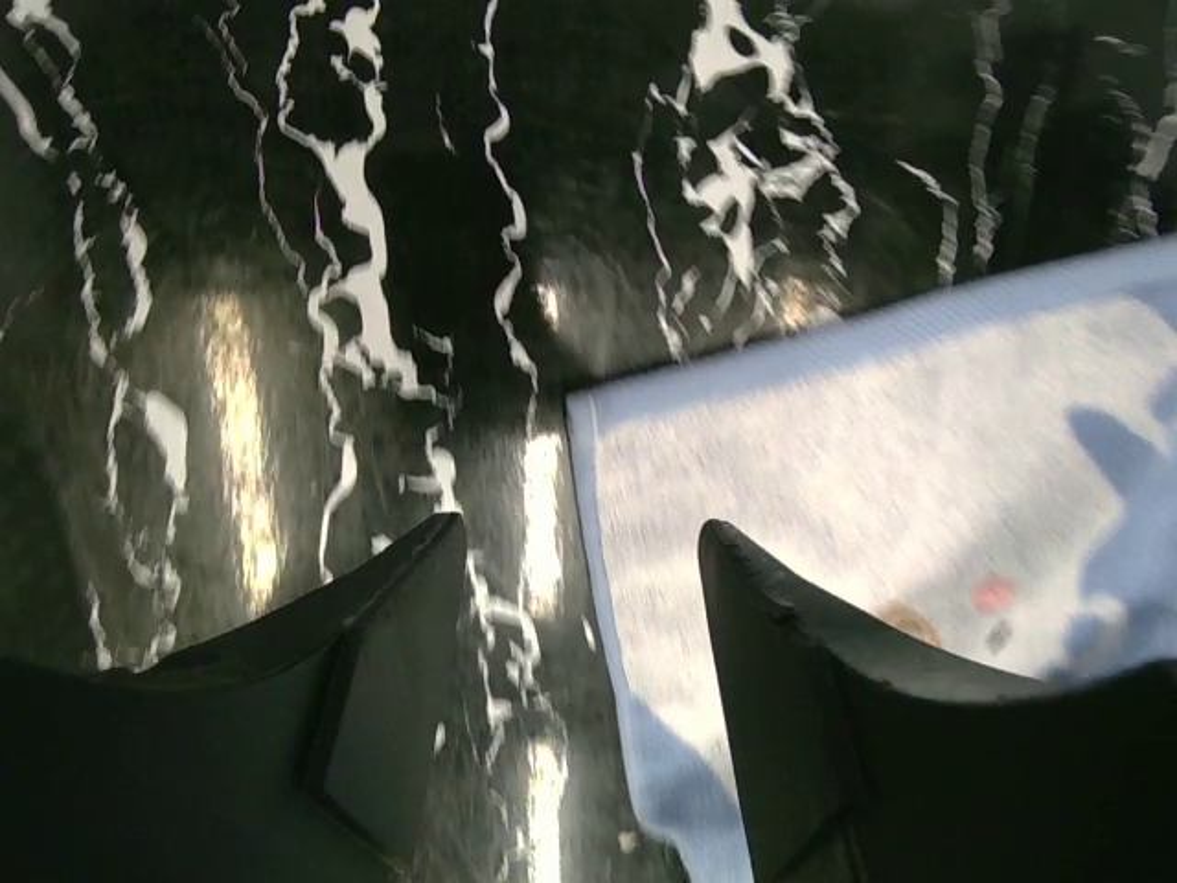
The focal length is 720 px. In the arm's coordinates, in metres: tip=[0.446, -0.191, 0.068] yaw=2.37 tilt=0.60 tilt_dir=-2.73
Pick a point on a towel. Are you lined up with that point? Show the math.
Towel: at (953, 458)
Spot straight below the gripper: (532, 450)
Error right in the picture: about 0.143 m
Error up in the picture: about -0.013 m
Picture right, in the arm's axes = (cos(yaw), sin(yaw)) = (cos(2.37), sin(2.37)) = (-0.717, 0.697)
Picture up, in the arm's axes = (-sin(yaw), cos(yaw)) = (-0.697, -0.717)
Move = error right * picture right + error up * picture up = 0.143 * (-0.717, 0.697) + (-0.013) * (-0.697, -0.717) = (-0.093, 0.109) m
New position = tip + move = (0.446, -0.191) + (-0.093, 0.109) = (0.353, -0.082) m
Distance to move = sqrt((-0.093)^2 + 0.109^2) = 0.143 m
Lined up (within 0.02 m)? 0.143 >= 0.02, so no
